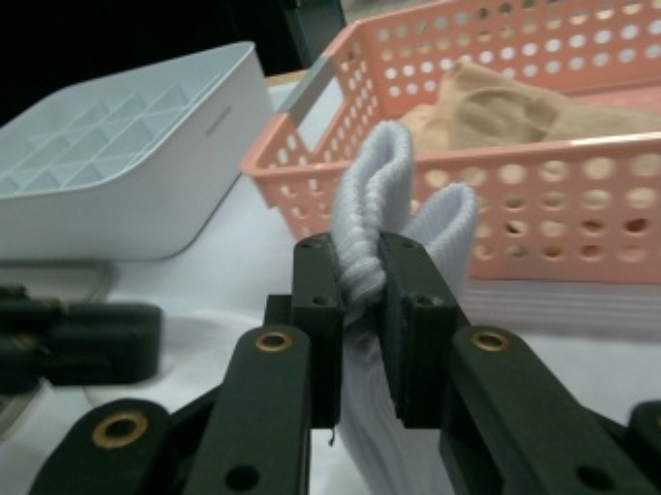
1. I need the actual distance from the spot at 259,120 to the white sock at 368,207, not the on-screen one. (Unit: cm) Round it. Tell me briefly.
35 cm
2. Please tell me the depth of the white sock at 368,207 as seen from the camera. (Unit: cm) Round it. Tell me briefly.
10 cm.
3. The spot at 153,182 and the spot at 259,120: which one is nearer to the camera? Tell me briefly.
The spot at 153,182 is in front.
4. Say whether the spot at 564,306 is located less than 40 cm from the camera that shot this. Yes or no?
Yes.
5. State how much farther from the camera the spot at 265,93 is than the spot at 166,289. (Unit: cm) Round it. Tell me briefly.
Estimated 13 cm.
6. Camera distance of the spot at 554,382 in cm? Round it. Tell me briefly.
Estimated at 6 cm.
7. depth from camera for the spot at 531,194
(Unit: cm) Round it. Tell me briefly.
It's 19 cm away.
